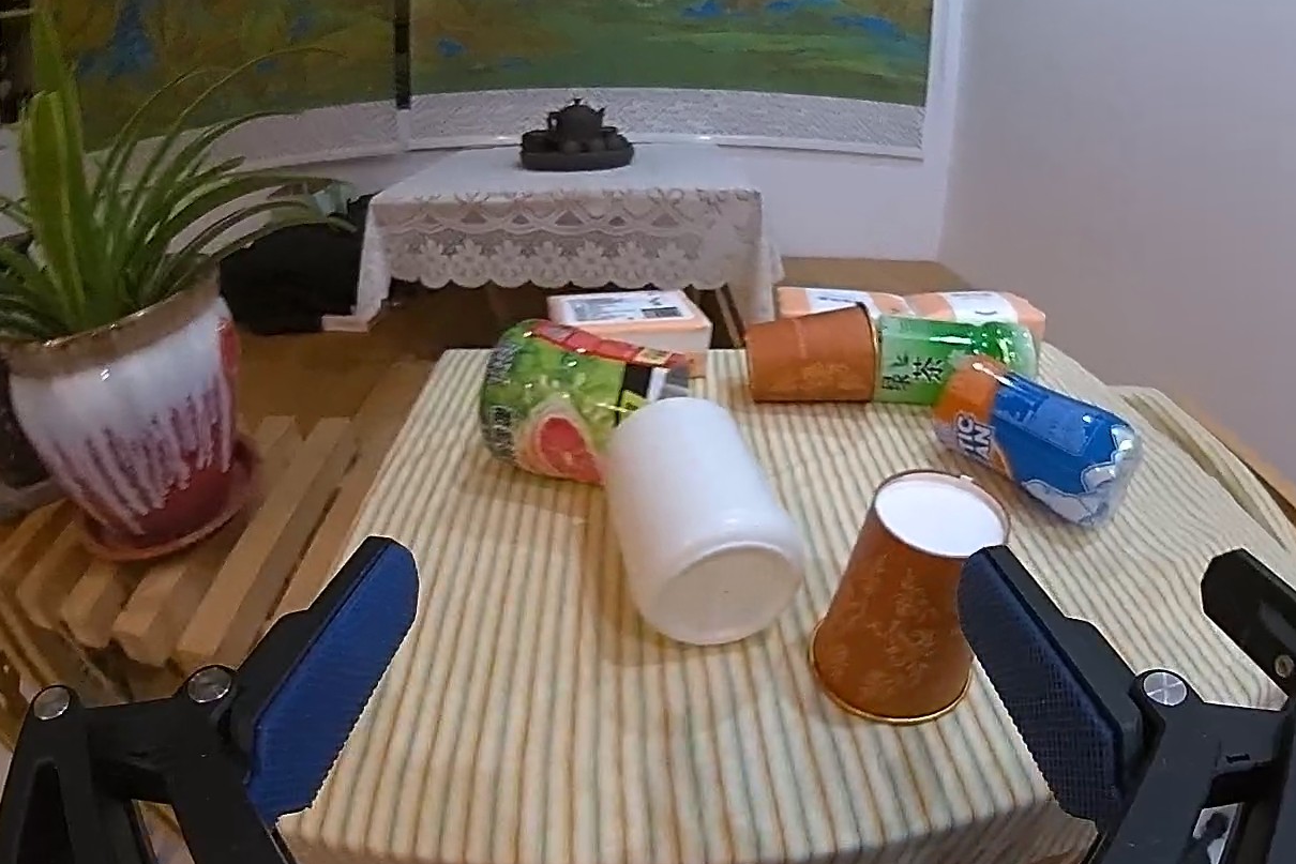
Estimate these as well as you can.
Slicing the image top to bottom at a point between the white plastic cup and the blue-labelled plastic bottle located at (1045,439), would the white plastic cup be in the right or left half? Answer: left
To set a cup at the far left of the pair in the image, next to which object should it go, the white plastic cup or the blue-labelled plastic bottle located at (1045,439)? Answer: the white plastic cup
